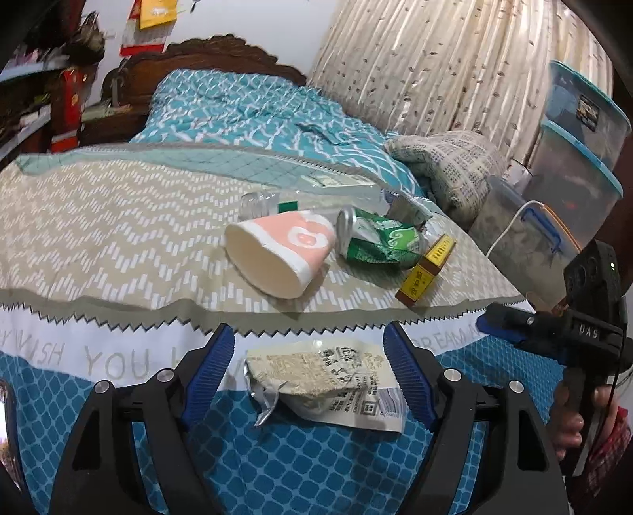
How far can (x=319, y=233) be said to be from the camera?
21.6cm

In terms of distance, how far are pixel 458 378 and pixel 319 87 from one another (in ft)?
8.169

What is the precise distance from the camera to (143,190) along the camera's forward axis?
25.4 cm

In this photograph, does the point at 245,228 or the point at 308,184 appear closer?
the point at 245,228

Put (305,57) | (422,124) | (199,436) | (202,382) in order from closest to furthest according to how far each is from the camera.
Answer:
(202,382) < (199,436) < (422,124) < (305,57)

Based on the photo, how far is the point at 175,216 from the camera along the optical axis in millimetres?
238

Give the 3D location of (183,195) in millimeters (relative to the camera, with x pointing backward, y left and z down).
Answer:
(-276, 165, -92)

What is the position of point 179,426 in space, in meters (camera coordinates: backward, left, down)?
(-0.052, 0.039, 0.047)

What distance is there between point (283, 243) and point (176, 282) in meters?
0.090

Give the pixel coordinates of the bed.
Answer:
[99,222]

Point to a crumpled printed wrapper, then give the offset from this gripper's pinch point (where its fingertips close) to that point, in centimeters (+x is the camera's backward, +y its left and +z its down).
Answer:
[320, 386], offset (0.3, -0.6, 3.4)

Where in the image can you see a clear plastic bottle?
(269, 204)

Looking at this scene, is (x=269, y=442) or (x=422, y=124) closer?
(x=269, y=442)

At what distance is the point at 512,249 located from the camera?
54.0 cm

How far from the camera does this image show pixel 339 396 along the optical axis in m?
0.131

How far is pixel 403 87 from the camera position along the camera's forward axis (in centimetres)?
121.1

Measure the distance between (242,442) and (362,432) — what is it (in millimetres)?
76

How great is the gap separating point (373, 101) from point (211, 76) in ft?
3.965

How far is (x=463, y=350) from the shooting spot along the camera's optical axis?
21.3 cm

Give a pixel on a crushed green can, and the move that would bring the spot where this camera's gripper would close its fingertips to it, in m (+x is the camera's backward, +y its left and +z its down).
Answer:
(379,242), offset (-0.112, -0.072, -0.059)

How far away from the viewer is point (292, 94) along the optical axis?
1.570m
